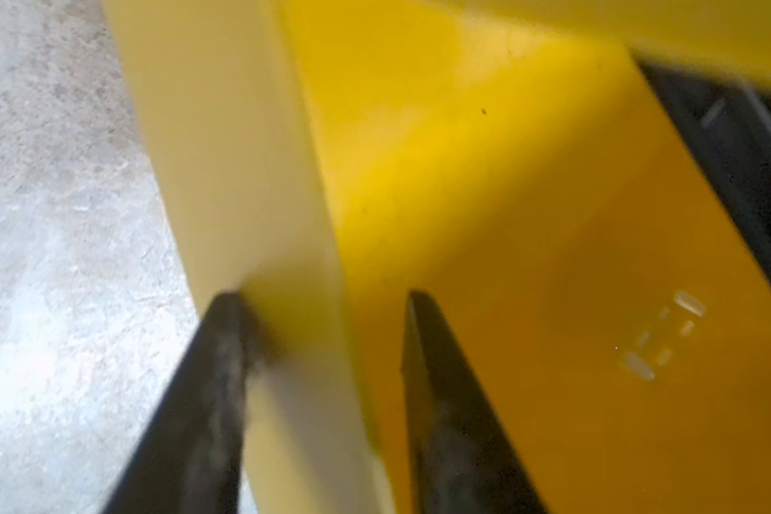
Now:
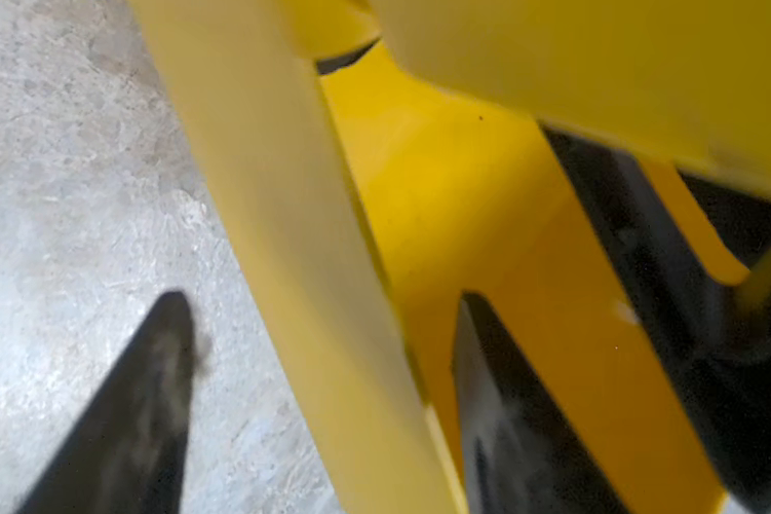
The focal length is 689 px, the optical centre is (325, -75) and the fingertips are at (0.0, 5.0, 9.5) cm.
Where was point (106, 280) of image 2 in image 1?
[135, 292]
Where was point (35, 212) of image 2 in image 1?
[64, 222]
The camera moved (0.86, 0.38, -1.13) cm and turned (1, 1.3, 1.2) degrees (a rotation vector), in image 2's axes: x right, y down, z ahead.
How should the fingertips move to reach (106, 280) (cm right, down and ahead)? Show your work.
In image 1: (135, 292)
Lens distortion: small
Corrected for the turn = (135, 292) rotated by (-1, -1.3, -1.2) degrees = (124, 314)
Shift in y = 314 - 280 = 34 px
Pixels from centre = 314 - (-75) = 389 px
Depth = (focal length * move down - pixels from centre * move ahead) / shift = (689 * 0.38 - 389 * (-1.13)) / 34 = (261.82 - (-439.57)) / 34 = 701.39 / 34 = 20.6 cm
Right of the camera ~ -6.6 cm
Down from the camera ~ 9.9 cm
Offset = (right, down, depth) - fingertips = (-6.6, 9.9, 20.6) - (0.0, 5.0, 9.5) = (-6.6, 4.9, 11.1) cm
Between the fingers? no
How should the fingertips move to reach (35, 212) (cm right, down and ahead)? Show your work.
In image 1: (64, 222)
Lens distortion: small
Corrected for the turn = (64, 222) rotated by (-1, -1.3, -1.2) degrees = (50, 245)
Shift in y = 245 - 212 = 33 px
Pixels from centre = 245 - (-75) = 320 px
Depth = (focal length * move down - pixels from centre * move ahead) / shift = (689 * 0.38 - 320 * (-1.13)) / 33 = (261.82 - (-361.6)) / 33 = 623.42 / 33 = 18.9 cm
Right of the camera ~ -8.0 cm
Down from the camera ~ 7.3 cm
Offset = (right, down, depth) - fingertips = (-8.0, 7.3, 18.9) - (0.0, 5.0, 9.5) = (-8.0, 2.3, 9.4) cm
Between the fingers? no
